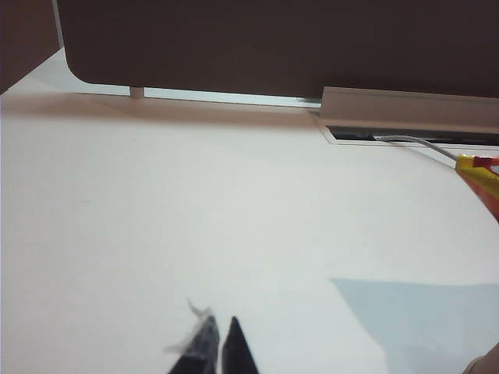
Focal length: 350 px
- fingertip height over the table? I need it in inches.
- around 5.4 inches
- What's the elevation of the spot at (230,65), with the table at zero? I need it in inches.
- around 2.8 inches
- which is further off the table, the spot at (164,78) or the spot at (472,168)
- the spot at (472,168)
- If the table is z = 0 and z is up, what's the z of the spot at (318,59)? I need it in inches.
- around 3.7 inches
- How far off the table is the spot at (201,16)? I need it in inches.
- around 5.5 inches
